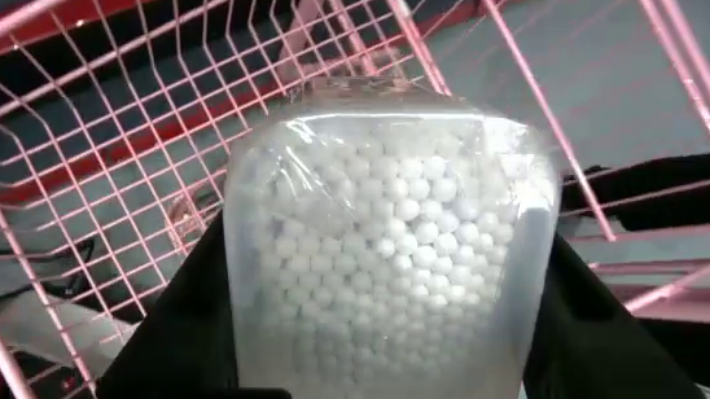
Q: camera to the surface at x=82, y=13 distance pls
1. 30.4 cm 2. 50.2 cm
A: 2
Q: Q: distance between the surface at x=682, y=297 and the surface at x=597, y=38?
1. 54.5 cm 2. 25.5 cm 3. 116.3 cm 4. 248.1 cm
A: 3
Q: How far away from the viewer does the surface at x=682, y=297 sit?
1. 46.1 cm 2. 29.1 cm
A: 2
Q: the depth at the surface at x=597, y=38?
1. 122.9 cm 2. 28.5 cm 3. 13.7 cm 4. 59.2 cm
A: 1
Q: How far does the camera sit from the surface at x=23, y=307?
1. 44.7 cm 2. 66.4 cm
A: 2
